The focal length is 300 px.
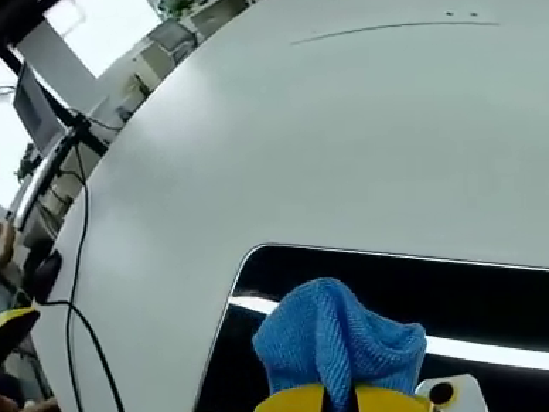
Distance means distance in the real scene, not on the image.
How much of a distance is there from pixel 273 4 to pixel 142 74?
403.7cm

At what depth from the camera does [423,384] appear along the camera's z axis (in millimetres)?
97

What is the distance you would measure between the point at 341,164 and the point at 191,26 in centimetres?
379.5

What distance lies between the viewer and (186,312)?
0.20 m

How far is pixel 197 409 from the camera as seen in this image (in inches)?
5.77

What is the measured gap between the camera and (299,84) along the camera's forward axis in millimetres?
323

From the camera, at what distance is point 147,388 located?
179mm

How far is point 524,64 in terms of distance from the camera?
190mm

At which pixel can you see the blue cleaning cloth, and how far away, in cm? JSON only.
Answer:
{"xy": [340, 340], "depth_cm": 9.9}

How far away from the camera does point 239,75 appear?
43.7cm

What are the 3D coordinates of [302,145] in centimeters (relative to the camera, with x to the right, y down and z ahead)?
(2.2, -5.1, 24.7)

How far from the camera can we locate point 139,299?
240 mm

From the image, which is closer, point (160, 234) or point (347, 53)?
point (160, 234)

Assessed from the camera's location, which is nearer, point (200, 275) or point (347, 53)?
point (200, 275)

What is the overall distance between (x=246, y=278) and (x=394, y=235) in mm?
94

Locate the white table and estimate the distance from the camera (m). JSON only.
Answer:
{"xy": [420, 121], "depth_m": 0.201}

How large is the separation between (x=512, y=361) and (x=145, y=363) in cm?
24.1

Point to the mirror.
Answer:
[534, 319]

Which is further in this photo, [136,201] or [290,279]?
[136,201]

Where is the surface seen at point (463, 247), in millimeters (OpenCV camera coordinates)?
(97, 19, 132)
